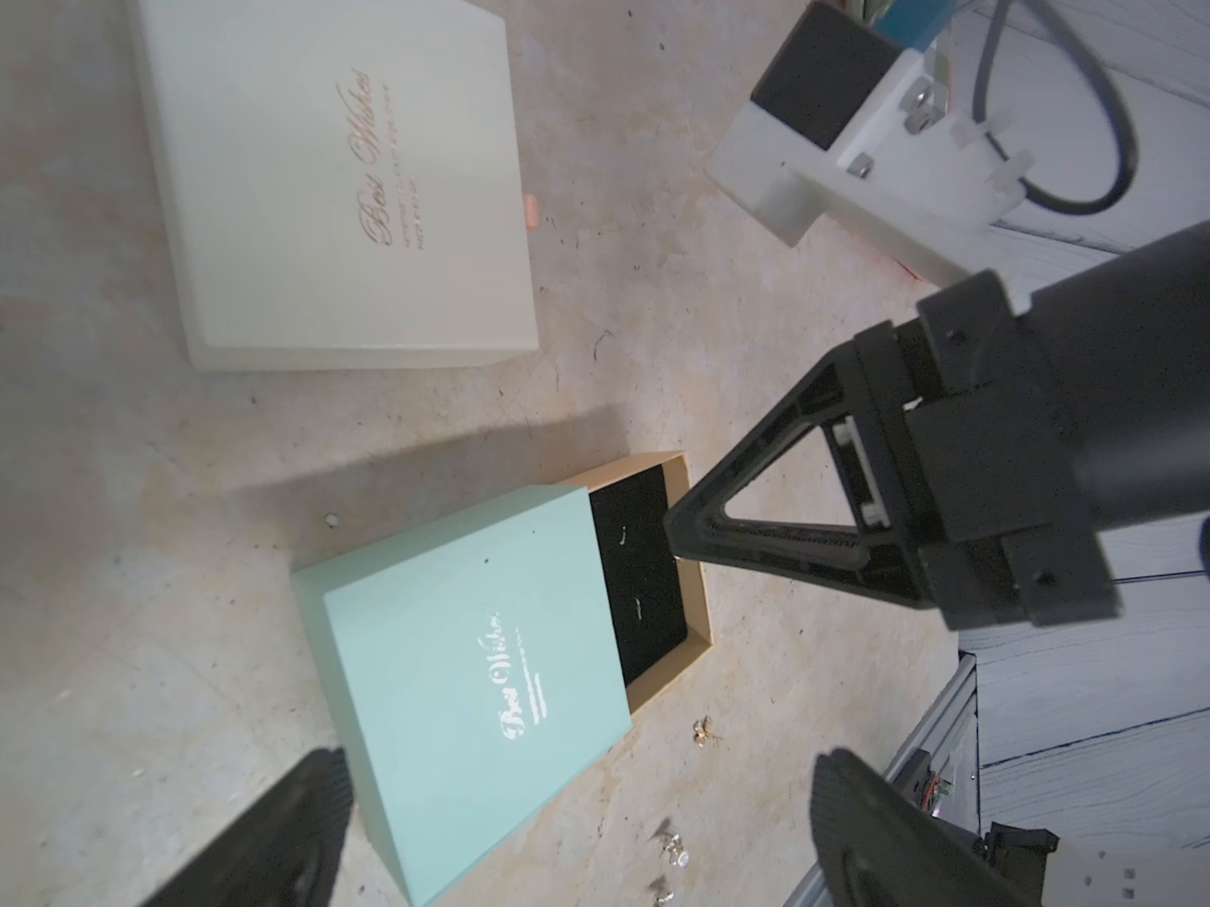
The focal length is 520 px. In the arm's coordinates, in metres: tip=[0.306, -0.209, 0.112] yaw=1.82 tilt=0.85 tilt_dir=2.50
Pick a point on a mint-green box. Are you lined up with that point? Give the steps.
Mint-green box: pixel (457, 620)
Where the gripper would land if it went straight down: (417, 674)
Gap right in the image ≈ 0.012 m
Gap up in the image ≈ 0.011 m
Image right, in the arm's axes = (cos(yaw), sin(yaw)) = (cos(1.82), sin(1.82)) = (-0.247, 0.969)
Image up, in the arm's axes = (-sin(yaw), cos(yaw)) = (-0.969, -0.247)
Move = gap right · image right + gap up · image up = 0.012 · (-0.247, 0.969) + 0.011 · (-0.969, -0.247) = (-0.014, 0.009) m
Target = tip + move = (0.306, -0.209) + (-0.014, 0.009) = (0.292, -0.200) m
Length of the move = √((-0.014)² + 0.009²) = 0.017 m
Lined up (within 0.02 m)? 0.017 < 0.02, so yes
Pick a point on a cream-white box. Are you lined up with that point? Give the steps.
Cream-white box: pixel (329, 96)
Where the gripper would land if it went straight down: (417, 674)
Gap right in the image ≈ -0.024 m
Gap up in the image ≈ 0.138 m
Image right, in the arm's axes = (cos(yaw), sin(yaw)) = (cos(1.82), sin(1.82)) = (-0.247, 0.969)
Image up, in the arm's axes = (-sin(yaw), cos(yaw)) = (-0.969, -0.247)
Move = gap right · image right + gap up · image up = -0.024 · (-0.247, 0.969) + 0.138 · (-0.969, -0.247) = (-0.128, -0.057) m
Target = tip + move = (0.306, -0.209) + (-0.128, -0.057) = (0.178, -0.266) m
Length of the move = √((-0.128)² + (-0.057)²) = 0.140 m
Lined up (within 0.02 m)? 0.140 ≥ 0.02, so no
